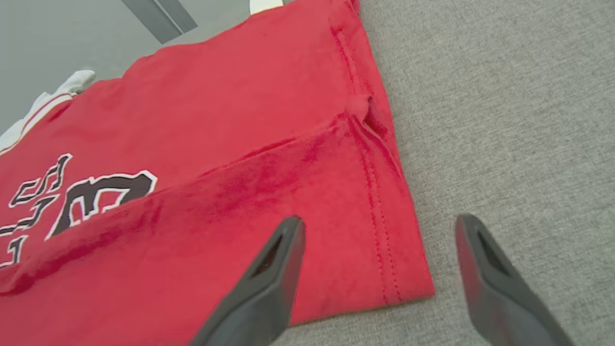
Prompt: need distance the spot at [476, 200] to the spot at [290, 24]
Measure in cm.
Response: 18.6

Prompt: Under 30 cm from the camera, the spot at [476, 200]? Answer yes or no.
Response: Yes.

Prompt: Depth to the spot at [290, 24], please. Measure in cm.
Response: 26.7

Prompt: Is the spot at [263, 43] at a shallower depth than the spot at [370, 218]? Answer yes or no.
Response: No.

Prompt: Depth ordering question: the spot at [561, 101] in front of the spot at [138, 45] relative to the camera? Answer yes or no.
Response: Yes.

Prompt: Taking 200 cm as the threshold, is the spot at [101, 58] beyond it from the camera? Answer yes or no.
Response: No.

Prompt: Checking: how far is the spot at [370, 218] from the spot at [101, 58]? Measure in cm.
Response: 74.0

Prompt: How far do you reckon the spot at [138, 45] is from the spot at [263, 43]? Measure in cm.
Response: 54.6

